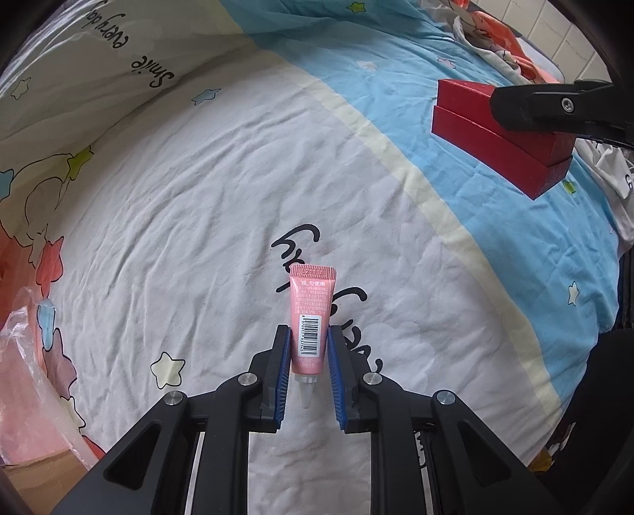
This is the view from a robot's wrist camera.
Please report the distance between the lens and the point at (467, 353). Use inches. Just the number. 5.7
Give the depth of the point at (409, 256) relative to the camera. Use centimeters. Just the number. 16.3
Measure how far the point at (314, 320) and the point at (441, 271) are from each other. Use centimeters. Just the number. 10.5
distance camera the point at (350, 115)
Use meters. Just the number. 0.196
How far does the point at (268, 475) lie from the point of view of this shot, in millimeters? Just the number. 128
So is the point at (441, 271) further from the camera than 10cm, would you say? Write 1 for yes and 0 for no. 1
